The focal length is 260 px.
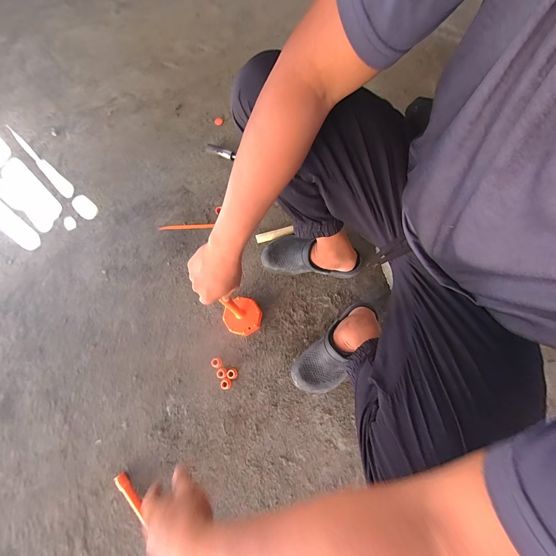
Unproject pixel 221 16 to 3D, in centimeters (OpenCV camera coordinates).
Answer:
(-22.1, -101.7, 102.0)

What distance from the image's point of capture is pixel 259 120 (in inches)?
11.39

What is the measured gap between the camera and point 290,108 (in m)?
0.273

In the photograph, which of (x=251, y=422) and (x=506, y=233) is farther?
(x=251, y=422)

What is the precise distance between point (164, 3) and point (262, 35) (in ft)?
1.427

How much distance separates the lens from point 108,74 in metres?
0.977

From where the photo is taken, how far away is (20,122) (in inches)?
36.90

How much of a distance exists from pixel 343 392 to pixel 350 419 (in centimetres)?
6.5

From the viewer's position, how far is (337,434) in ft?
2.216

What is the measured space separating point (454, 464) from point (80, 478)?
0.859 metres

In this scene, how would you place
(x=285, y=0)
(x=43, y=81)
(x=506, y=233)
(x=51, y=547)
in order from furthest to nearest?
(x=285, y=0)
(x=43, y=81)
(x=51, y=547)
(x=506, y=233)

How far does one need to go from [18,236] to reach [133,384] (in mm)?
600

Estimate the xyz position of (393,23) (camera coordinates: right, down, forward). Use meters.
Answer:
(0.090, -0.199, 0.205)

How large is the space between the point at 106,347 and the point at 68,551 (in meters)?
0.470

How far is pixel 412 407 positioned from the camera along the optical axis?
0.993 ft

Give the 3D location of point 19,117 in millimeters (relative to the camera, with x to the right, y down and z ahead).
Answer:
(-924, -575, 940)

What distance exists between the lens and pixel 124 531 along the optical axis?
25.11 inches

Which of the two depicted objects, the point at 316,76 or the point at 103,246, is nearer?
the point at 316,76

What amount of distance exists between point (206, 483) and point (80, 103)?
1317 millimetres

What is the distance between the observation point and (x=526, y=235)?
0.743 ft

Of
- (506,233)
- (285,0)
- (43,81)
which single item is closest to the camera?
(506,233)

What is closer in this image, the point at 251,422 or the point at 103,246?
the point at 251,422

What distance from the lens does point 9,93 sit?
0.971 metres
